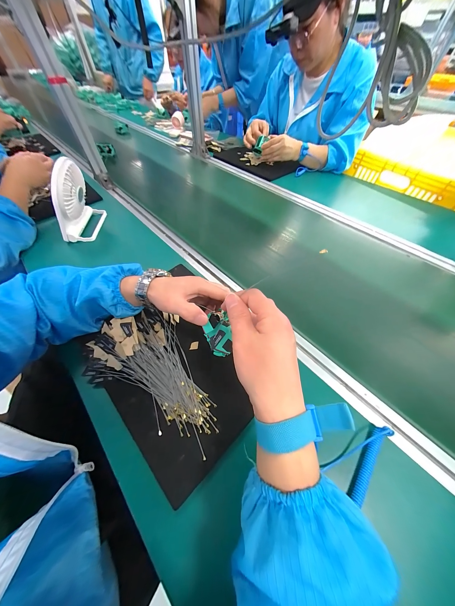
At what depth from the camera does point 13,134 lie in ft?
3.095

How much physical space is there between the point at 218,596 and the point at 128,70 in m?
2.877

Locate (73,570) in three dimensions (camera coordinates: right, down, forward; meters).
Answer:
(-0.150, 0.261, 0.187)

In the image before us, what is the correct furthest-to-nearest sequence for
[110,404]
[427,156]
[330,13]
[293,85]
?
[427,156], [293,85], [330,13], [110,404]

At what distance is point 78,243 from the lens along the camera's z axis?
520mm

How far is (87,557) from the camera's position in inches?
8.03

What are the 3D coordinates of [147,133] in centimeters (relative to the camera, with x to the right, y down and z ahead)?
(-47.1, -100.4, 113.6)

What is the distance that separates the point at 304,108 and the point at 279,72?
210 millimetres

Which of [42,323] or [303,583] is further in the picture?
[42,323]

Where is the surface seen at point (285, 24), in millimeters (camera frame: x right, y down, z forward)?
(175, -839, 578)

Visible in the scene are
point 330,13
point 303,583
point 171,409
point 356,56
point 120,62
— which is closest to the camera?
point 303,583

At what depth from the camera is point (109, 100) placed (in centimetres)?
155.4

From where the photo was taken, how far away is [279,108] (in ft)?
2.980

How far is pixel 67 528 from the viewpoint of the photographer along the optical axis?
0.197 meters

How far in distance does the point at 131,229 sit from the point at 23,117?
5.090 feet

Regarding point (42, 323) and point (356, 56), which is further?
point (356, 56)

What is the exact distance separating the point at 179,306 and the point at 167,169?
0.873 metres

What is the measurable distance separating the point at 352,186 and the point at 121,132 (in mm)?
1290

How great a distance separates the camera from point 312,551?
0.116 m

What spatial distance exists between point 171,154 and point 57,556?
48.02 inches

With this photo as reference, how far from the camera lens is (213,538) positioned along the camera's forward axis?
0.696 ft

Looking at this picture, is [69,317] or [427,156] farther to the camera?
[427,156]

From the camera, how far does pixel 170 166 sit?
2.774 feet
